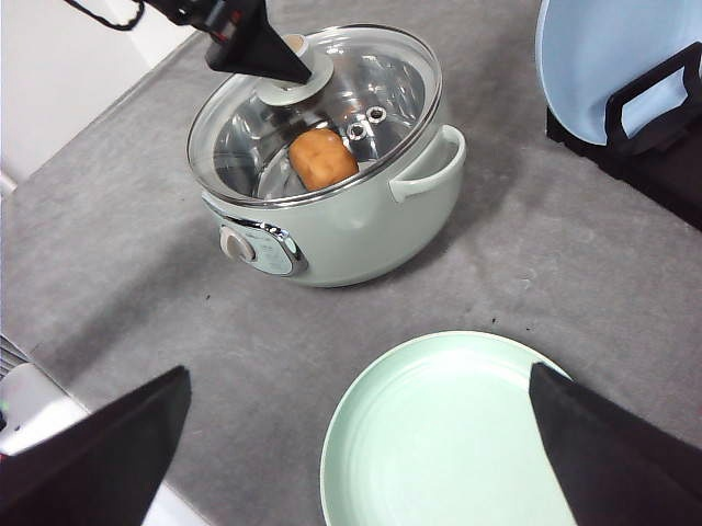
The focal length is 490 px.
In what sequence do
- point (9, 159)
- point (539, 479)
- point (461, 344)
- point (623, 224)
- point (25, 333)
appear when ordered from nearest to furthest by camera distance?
point (539, 479) → point (461, 344) → point (623, 224) → point (25, 333) → point (9, 159)

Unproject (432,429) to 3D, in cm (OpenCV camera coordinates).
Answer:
(5.5, 12.7, 37.8)

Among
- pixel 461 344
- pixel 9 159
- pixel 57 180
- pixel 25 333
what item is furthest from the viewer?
pixel 9 159

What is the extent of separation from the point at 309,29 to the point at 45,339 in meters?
0.605

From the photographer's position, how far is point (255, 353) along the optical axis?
0.474 meters

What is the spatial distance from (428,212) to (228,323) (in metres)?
0.233

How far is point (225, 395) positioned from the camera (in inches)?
17.98

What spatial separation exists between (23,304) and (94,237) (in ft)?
0.377

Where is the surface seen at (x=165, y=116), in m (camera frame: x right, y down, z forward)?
(-0.309, -0.229, 0.788)

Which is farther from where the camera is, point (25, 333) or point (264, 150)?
point (25, 333)

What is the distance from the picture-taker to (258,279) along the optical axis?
528 mm

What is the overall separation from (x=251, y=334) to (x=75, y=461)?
1.361 feet

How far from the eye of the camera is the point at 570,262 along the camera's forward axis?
435 mm

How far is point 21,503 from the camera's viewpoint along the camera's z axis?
6.8cm

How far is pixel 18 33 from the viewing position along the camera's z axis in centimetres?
124.7

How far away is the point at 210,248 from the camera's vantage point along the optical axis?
0.579 m

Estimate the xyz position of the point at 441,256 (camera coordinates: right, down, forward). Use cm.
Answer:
(7.8, -0.4, 47.7)

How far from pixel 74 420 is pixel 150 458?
47.0 cm

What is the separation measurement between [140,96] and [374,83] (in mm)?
526

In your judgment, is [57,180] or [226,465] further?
[57,180]

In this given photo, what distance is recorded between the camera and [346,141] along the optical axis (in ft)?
1.811

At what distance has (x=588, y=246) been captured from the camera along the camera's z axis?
0.440 metres

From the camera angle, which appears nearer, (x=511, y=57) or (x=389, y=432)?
(x=389, y=432)
